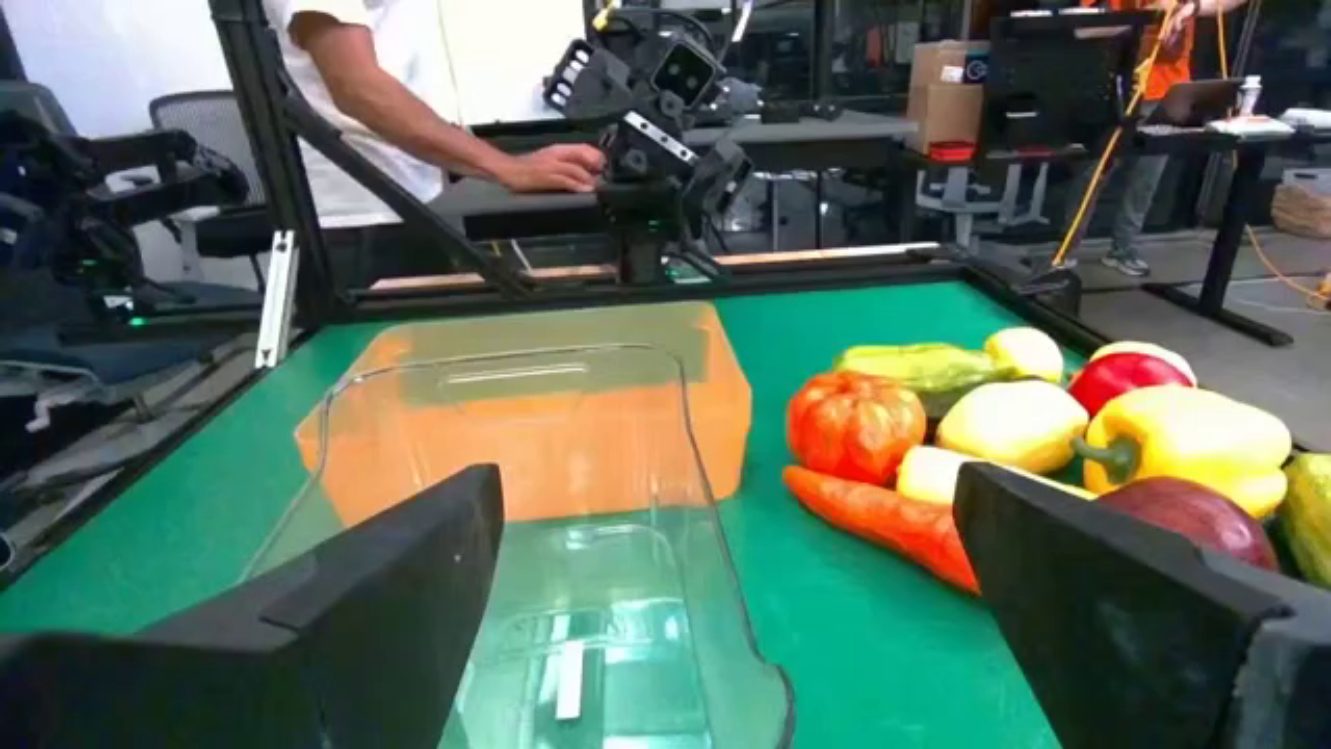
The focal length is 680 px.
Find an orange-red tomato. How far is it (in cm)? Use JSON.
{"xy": [853, 415], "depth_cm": 38.1}
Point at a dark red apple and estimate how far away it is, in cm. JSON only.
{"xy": [1171, 502], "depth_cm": 28.4}
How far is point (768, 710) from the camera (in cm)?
27.2
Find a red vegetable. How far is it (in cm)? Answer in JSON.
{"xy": [1119, 373], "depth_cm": 40.8}
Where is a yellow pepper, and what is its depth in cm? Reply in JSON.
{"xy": [1171, 429], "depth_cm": 32.6}
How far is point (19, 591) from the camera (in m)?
0.36
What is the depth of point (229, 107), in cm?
289.1
